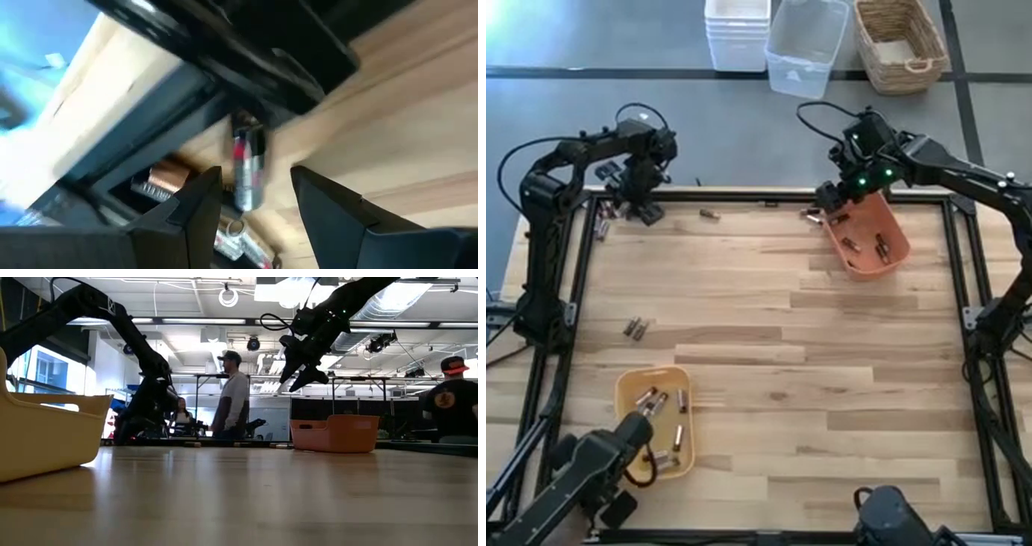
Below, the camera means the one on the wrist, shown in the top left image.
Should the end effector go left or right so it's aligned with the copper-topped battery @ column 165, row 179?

left

